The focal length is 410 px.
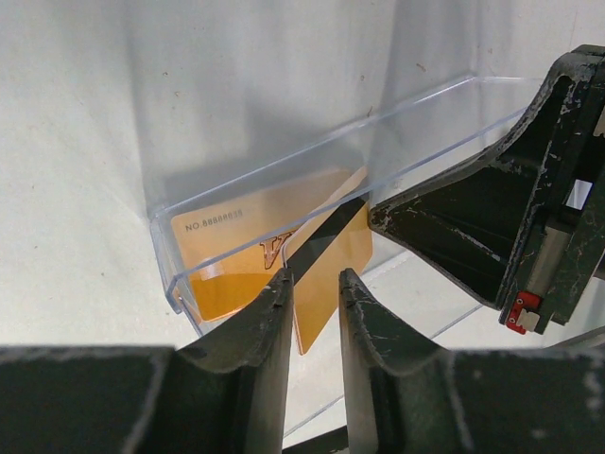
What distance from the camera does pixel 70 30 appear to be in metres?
0.144

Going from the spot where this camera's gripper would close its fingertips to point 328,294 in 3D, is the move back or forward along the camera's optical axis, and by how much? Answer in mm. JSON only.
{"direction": "forward", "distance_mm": 40}

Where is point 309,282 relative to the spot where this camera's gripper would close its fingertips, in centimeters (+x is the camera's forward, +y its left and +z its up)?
(2.7, 0.2, -0.5)

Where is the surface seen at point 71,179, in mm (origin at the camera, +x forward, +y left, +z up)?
(161, 90, 18)

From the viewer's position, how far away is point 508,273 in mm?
155

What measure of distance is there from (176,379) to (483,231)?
0.155 metres

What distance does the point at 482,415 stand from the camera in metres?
0.030

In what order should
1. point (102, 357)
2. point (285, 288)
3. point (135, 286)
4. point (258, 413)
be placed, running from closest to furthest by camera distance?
point (102, 357) < point (258, 413) < point (285, 288) < point (135, 286)

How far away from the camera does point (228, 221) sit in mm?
178

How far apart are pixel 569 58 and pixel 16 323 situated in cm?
23.1

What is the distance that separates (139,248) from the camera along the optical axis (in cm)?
18.2

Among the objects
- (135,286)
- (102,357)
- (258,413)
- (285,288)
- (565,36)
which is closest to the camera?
(102,357)

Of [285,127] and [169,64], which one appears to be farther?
[285,127]

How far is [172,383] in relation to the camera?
0.037m

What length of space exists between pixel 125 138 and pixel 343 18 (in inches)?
4.27

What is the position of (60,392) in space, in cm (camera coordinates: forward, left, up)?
(3.3, 1.9, -1.3)

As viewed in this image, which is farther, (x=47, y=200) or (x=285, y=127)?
(x=285, y=127)

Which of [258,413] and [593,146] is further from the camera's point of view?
[593,146]

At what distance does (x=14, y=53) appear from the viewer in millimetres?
140

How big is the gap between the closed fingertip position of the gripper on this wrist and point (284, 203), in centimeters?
5.7

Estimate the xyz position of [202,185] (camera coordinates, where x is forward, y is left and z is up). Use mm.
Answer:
(184, 44, 18)

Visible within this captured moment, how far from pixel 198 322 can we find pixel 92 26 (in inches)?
4.98

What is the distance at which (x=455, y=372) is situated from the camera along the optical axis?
0.108 ft

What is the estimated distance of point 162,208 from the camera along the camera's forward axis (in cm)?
18.0

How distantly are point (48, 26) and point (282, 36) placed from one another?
0.085 metres

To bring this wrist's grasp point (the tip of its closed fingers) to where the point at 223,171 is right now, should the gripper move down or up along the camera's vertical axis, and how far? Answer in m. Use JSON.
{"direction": "up", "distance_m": 0.044}

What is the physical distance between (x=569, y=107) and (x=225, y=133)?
13.0 cm
